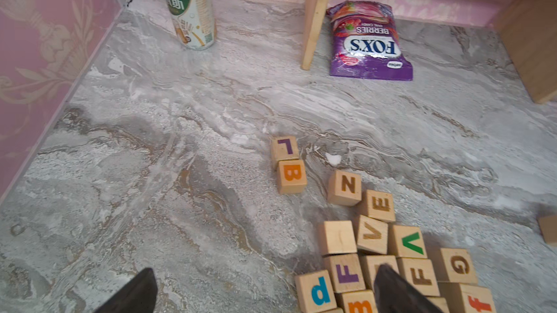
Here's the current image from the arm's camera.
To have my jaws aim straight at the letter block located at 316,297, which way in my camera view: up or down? Down.
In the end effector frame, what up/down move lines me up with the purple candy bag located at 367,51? Up by 6.0 centimetres.
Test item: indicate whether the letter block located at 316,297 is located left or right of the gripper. Right.
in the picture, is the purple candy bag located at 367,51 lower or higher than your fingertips Higher.
